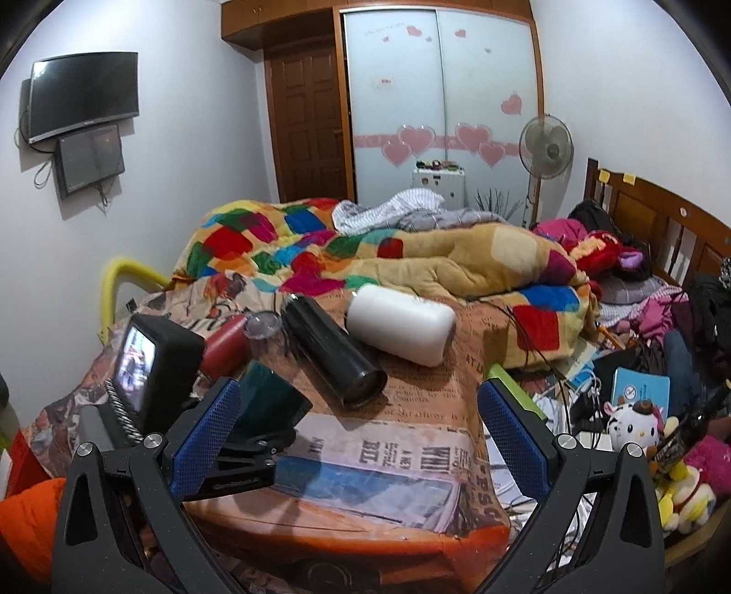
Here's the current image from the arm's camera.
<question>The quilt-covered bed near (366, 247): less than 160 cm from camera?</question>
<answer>Yes.</answer>
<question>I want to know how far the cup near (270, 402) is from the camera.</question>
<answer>Looking through the camera, the cup near (270, 402) is about 22.7 cm away.</answer>
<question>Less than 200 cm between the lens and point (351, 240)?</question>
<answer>Yes.</answer>
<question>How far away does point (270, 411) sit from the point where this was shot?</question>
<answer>In camera coordinates, point (270, 411) has a depth of 22.5 cm.</answer>
